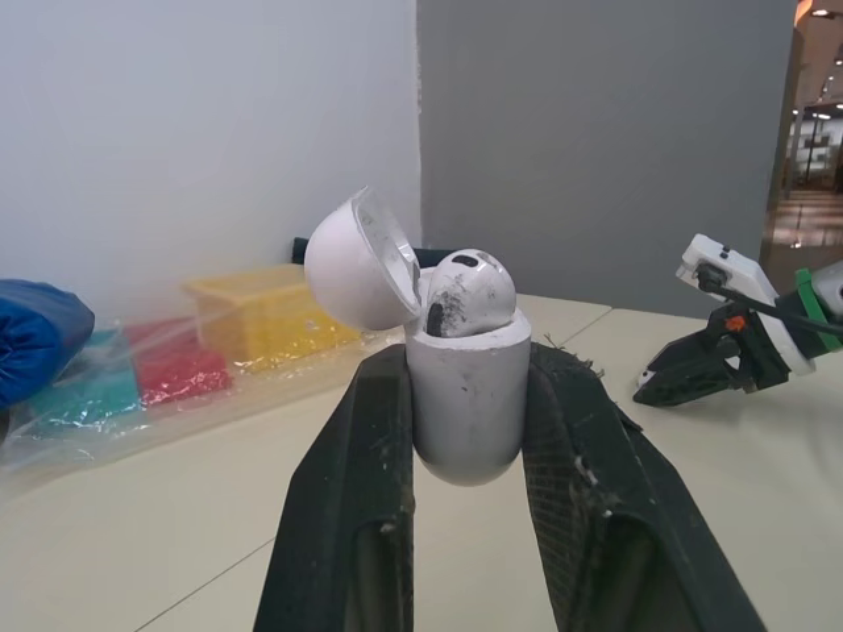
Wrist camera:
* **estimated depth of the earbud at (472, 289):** 8cm
